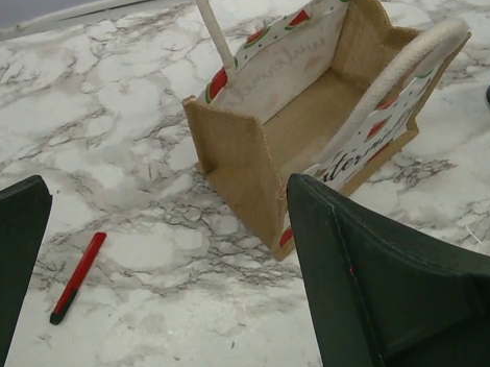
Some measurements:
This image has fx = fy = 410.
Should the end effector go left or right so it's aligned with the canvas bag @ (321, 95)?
Right
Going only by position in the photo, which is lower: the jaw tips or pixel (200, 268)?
Pixel (200, 268)
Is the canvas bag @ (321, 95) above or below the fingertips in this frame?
Above
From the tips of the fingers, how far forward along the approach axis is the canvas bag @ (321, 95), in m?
0.272 meters
